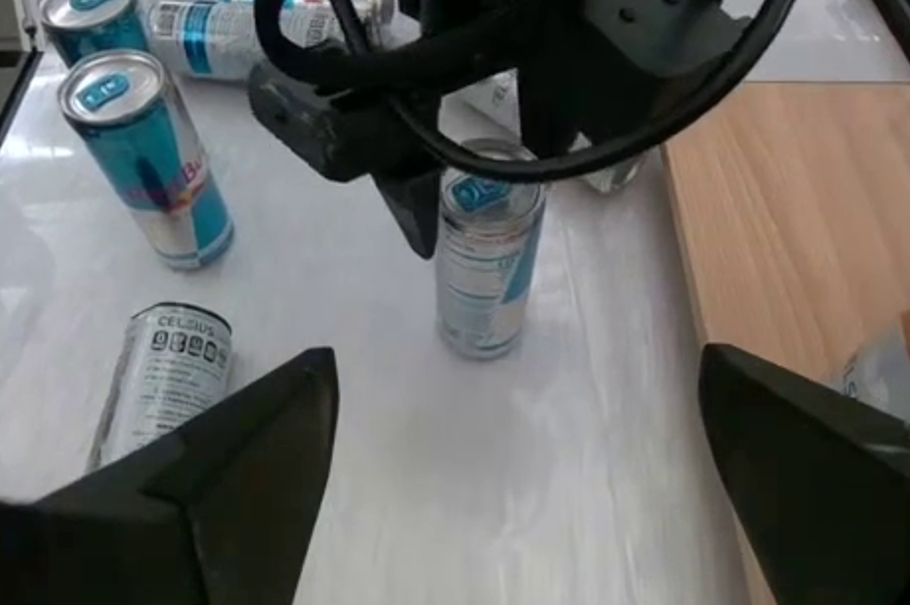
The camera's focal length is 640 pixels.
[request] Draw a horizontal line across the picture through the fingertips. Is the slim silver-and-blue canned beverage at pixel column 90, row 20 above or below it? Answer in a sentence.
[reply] The slim silver-and-blue canned beverage at pixel column 90, row 20 appears above the fingertips in the picture.
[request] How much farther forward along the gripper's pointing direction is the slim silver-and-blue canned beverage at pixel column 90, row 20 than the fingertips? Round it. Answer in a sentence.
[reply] The gripper's remaining advance to be level with the slim silver-and-blue canned beverage at pixel column 90, row 20 is 28cm.
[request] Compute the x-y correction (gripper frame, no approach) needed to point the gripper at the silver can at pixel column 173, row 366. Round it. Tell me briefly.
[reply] It's 15cm left and 10cm down in the gripper's frame.
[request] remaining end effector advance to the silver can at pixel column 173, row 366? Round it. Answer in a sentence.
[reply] To be level with the silver can at pixel column 173, row 366, the gripper must still advance 19cm.
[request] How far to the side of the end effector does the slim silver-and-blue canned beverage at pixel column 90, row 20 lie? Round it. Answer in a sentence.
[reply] Relative to the jaws, the side-to-side position of the slim silver-and-blue canned beverage at pixel column 90, row 20 is 21cm left.
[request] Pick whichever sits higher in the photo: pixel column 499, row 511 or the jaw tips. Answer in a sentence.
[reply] In the photo, the jaw tips appear higher than pixel column 499, row 511.
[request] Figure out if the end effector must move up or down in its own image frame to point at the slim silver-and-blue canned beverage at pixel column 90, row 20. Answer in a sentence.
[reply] In the camera picture, the jaws need to travel toward the slim silver-and-blue canned beverage at pixel column 90, row 20 by going up.
